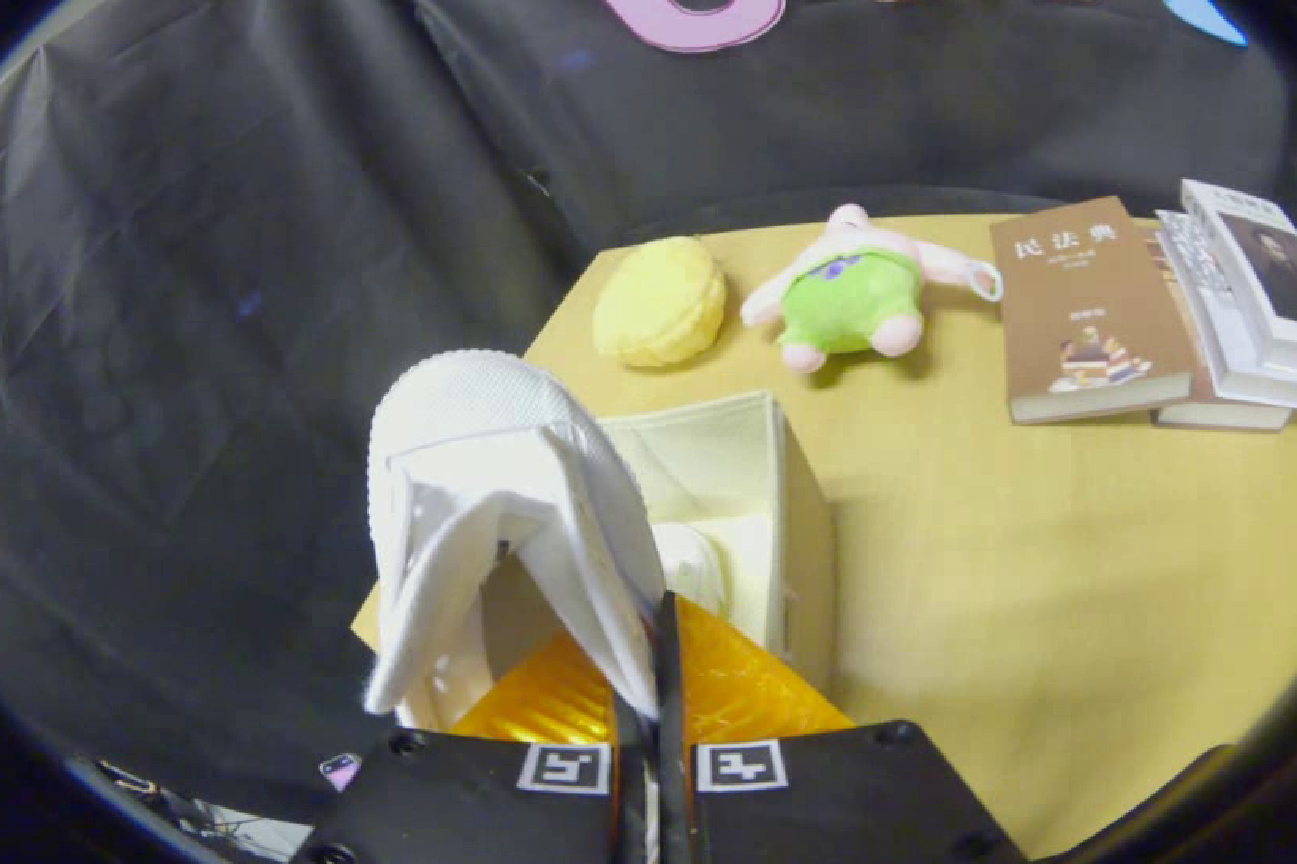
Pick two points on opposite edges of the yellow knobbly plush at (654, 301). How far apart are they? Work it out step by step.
True span ≈ 14.0 cm
Edges: (598, 301), (723, 301)
Span in pixels = 723 - 598 = 125 px
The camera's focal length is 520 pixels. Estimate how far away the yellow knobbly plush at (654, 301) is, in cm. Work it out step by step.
Depth = focal length × true span / span in pixels = 520 × 14.0 / 125 = 58.2 cm
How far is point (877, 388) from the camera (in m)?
0.448
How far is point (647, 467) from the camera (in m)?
0.352
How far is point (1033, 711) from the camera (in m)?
0.210
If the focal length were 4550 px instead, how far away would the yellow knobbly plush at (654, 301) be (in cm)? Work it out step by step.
Depth = focal length × true span / span in pixels = 4550 × 14.0 / 125 = 509.6 cm
